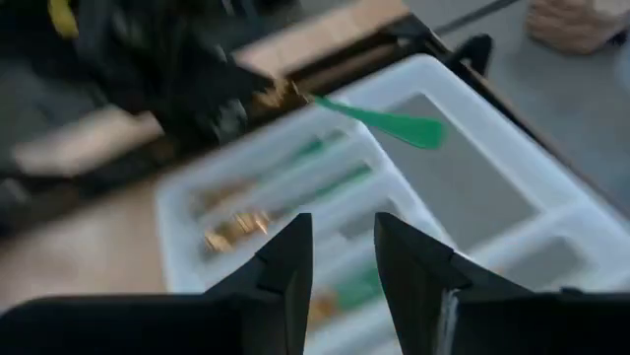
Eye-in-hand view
distance camera to pixel (330, 148) (centimetres): 37.5
depth order pixel (539, 241) vs pixel (486, 173) - farther: pixel (486, 173)
pixel (575, 30) depth from viewpoint (centimetres): 138.6
distance camera to pixel (448, 142) (centimetres): 38.5
pixel (413, 225) depth from viewpoint (centimetres): 30.8
pixel (575, 30) / pixel (448, 142) distance (centimetres): 151.8
depth to pixel (170, 79) (centimetres): 24.8
